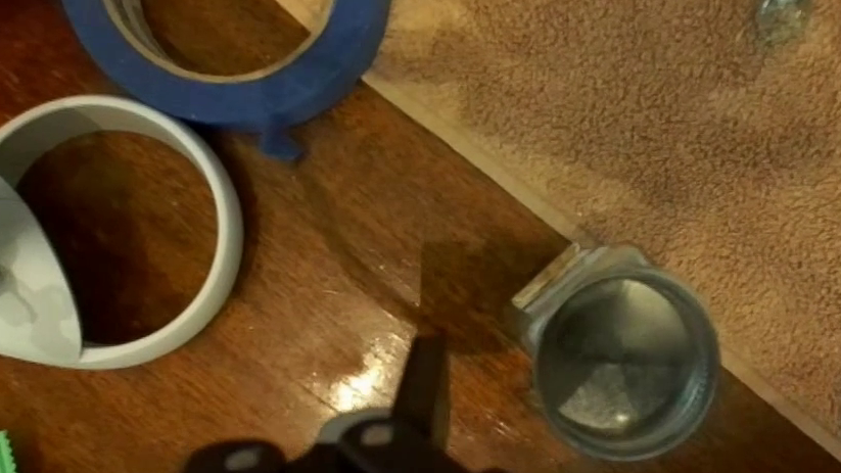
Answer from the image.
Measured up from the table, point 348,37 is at 2.8 cm.
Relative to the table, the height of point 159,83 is 2.7 cm.
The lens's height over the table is 28.5 cm.
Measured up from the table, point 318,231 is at 0.0 cm.
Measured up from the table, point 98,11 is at 2.6 cm.
